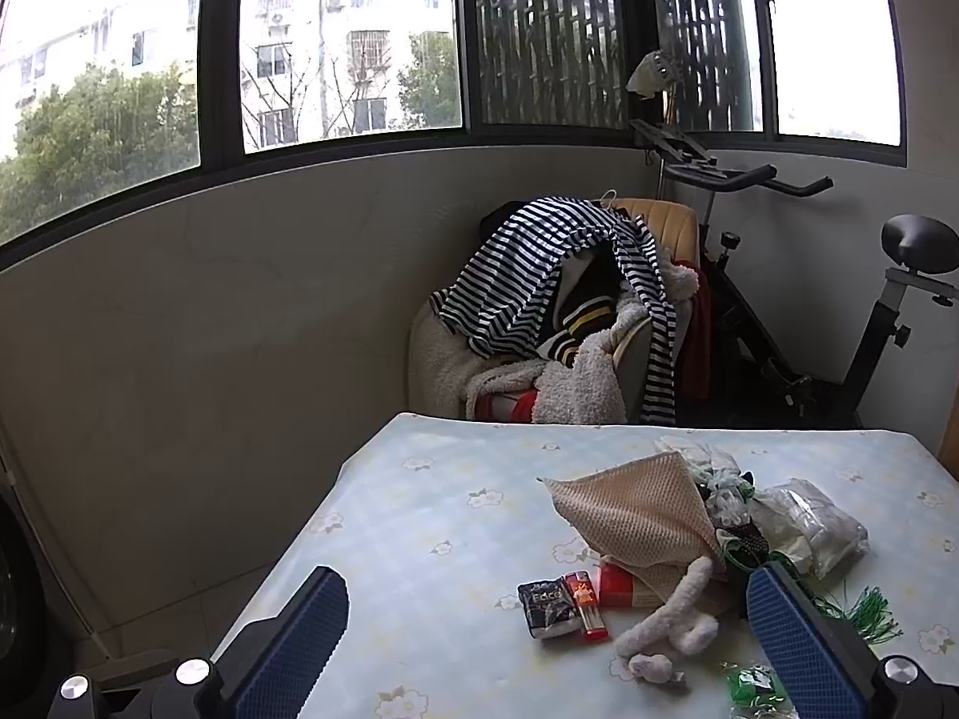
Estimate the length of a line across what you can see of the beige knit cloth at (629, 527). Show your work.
Actual span ≈ 10.8 cm
Edge pixels: (590, 547), (698, 495)
Span in pixels = √((698 - 590)² + (547 - 495)²) = 120 px
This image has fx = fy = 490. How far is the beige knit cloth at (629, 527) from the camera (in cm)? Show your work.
Depth = focal length × actual span / span in pixels = 490 × 10.8 / 120 = 44.1 cm
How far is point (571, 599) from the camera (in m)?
0.426
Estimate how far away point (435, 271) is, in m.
1.207
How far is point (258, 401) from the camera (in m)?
1.037
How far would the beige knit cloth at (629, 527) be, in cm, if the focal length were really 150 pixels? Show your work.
Depth = focal length × actual span / span in pixels = 150 × 10.8 / 120 = 13.5 cm
